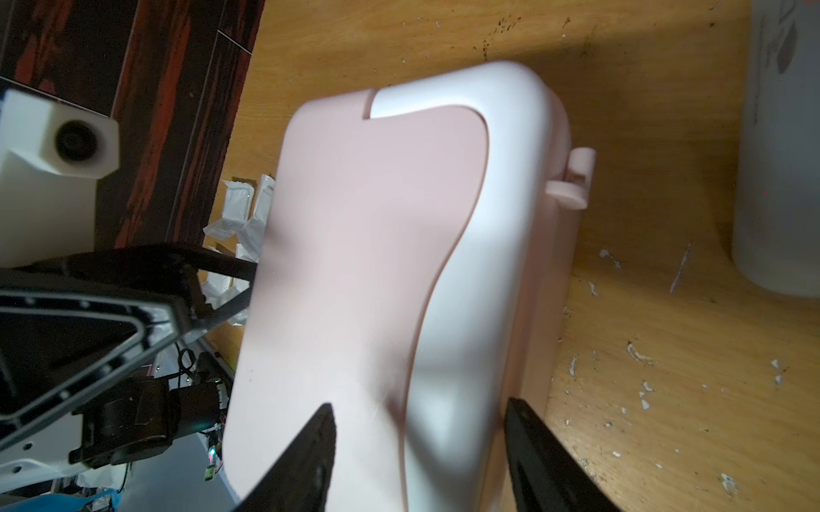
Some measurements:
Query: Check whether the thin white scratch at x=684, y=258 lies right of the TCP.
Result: yes
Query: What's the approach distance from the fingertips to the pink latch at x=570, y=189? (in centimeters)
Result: The pink latch at x=570, y=189 is 3.0 centimeters ahead.
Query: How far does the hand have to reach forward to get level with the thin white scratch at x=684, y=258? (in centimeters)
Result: Looks like 9.9 centimeters.
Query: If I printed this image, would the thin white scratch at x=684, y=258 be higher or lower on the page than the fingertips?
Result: The thin white scratch at x=684, y=258 is higher in the image.
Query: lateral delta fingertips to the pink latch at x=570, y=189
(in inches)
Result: 2.0 inches right or so.
